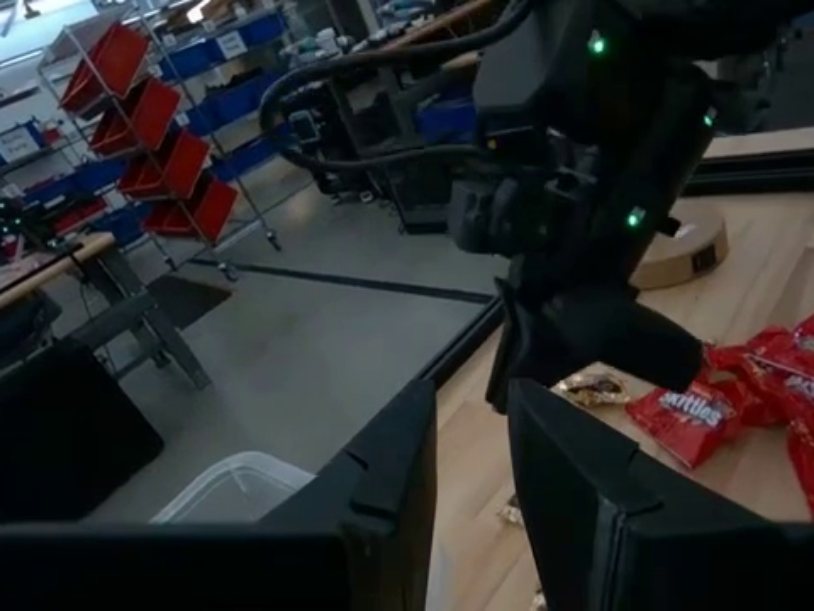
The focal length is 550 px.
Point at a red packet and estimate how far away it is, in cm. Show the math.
Position in the image: (691, 418)
Edges: (658, 442), (711, 389)
Apparent size = sqrt((711 - 658)^2 + (442 - 389)^2) = 75 px
Real size: about 5.5 cm
Distance from the camera = focal length * real size / apparent size = 550 * 5.5 / 75 = 40.3 cm
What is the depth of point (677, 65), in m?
0.25
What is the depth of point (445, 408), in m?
0.53
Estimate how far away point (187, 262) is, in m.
4.65
